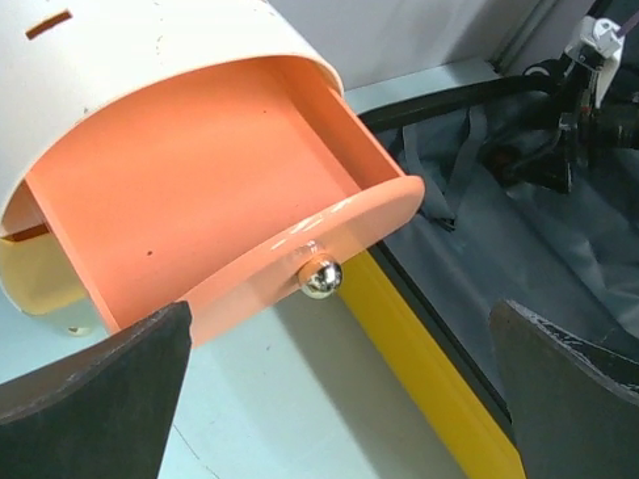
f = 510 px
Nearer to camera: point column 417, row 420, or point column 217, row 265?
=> point column 217, row 265
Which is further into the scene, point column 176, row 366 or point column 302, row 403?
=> point column 302, row 403
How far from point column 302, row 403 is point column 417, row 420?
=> 107 mm
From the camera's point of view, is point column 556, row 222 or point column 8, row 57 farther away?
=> point column 556, row 222
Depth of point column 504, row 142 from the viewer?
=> 637 mm
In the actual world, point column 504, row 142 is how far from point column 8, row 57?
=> 549 mm
